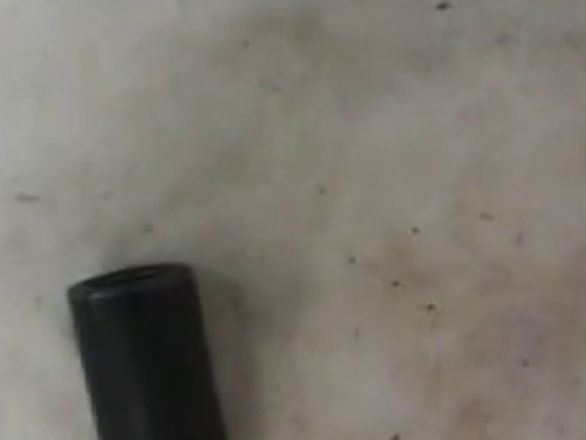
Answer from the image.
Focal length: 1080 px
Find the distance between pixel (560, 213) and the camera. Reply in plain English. The estimated depth of pixel (560, 213) from the camera is 6.1 inches.
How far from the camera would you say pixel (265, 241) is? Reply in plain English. Seen from the camera, pixel (265, 241) lies at a depth of 6.1 inches.
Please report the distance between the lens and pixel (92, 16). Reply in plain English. The estimated depth of pixel (92, 16) from the camera is 6.0 inches.
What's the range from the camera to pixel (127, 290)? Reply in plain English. The distance from the camera to pixel (127, 290) is 5.6 inches.
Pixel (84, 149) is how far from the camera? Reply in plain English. The distance between the lens and pixel (84, 149) is 6.0 inches.
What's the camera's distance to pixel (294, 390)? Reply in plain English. The camera is separated from pixel (294, 390) by 6.2 inches.
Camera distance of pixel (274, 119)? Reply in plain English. From the lens, pixel (274, 119) is about 6.0 inches away.
